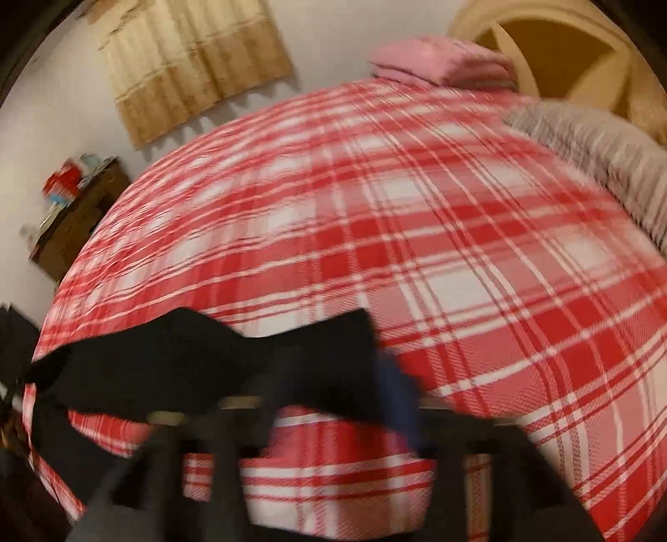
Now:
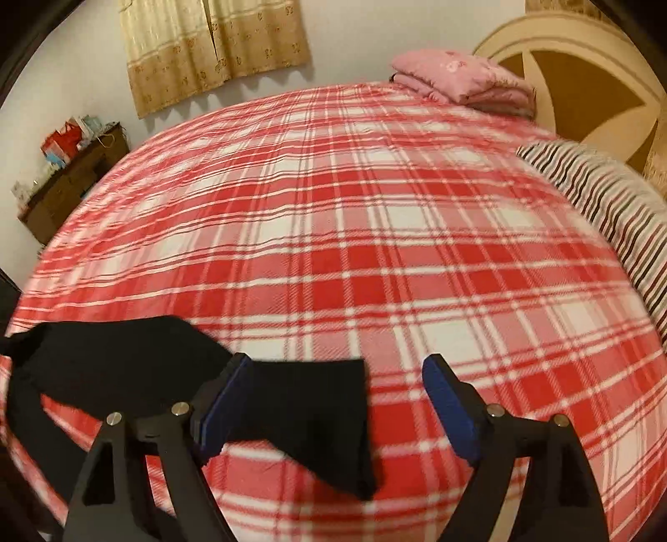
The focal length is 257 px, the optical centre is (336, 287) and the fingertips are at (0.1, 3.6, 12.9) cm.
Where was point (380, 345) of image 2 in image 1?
[389, 301]
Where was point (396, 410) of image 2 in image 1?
[410, 357]
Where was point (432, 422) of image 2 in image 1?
[449, 365]
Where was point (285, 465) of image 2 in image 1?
[303, 429]
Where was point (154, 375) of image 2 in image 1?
[177, 367]
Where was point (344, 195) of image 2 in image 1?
[341, 181]
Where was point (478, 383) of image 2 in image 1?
[492, 324]
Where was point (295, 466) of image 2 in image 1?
[314, 428]
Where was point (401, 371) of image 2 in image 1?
[411, 322]
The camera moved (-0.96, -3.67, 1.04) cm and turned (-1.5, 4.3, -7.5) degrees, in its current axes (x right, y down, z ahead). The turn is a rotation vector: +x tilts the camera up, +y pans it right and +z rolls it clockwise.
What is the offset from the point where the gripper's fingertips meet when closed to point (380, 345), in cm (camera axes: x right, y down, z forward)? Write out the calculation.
In image 1: (389, 301)
Lens distortion: small
With the camera's turn undone = (389, 301) rotated by (1.5, -4.3, 7.5) degrees = (367, 300)
Shift in y = 300 - 345 = -45 px
Pixels from centre = 300 - 287 = 13 px
Depth = (focal length * move down - pixels from centre * move ahead) / shift = (257 * (-3.67) - 13 * 1.04) / (-45) = (-943.19 - 13.52) / (-45) = -956.71 / (-45) = 21.3 cm
Right of the camera ~ 3.8 cm
Down from the camera ~ 5.0 cm
From the fingertips = (right, down, depth) - fingertips = (3.8, 5.0, 21.3) - (0.1, 3.6, 12.9) = (3.7, 1.4, 8.4) cm
Would the fingertips close on that exact spot? no
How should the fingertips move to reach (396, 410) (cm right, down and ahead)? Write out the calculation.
In image 1: (410, 357)
Lens distortion: too large to triangulate
Estimated depth ~ 16.8 cm
Right of the camera ~ 4.4 cm
Down from the camera ~ 9.0 cm
From the fingertips = (right, down, depth) - fingertips = (4.4, 9.0, 16.8) - (0.1, 3.6, 12.9) = (4.3, 5.4, 3.9) cm
Would the fingertips close on that exact spot? no
